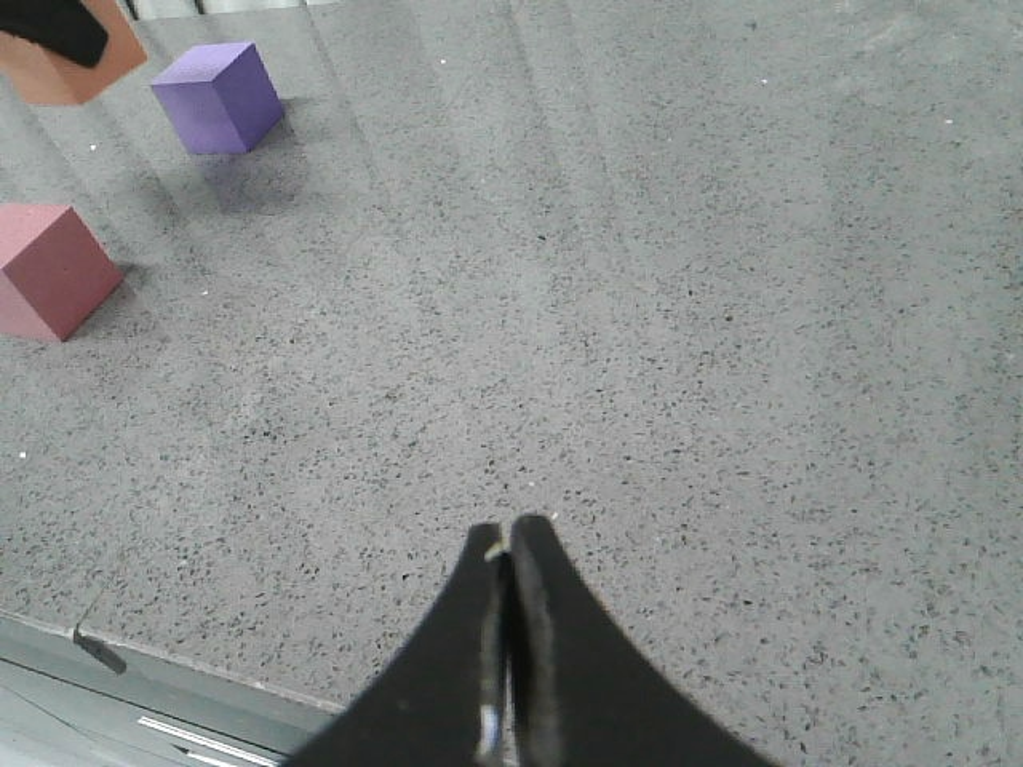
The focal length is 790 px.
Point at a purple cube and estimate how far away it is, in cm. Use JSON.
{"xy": [218, 96], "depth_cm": 58.1}
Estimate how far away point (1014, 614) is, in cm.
25.8
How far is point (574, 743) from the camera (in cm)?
6.3
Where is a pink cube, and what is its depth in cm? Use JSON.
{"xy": [58, 275], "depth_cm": 47.5}
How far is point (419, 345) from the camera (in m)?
0.413
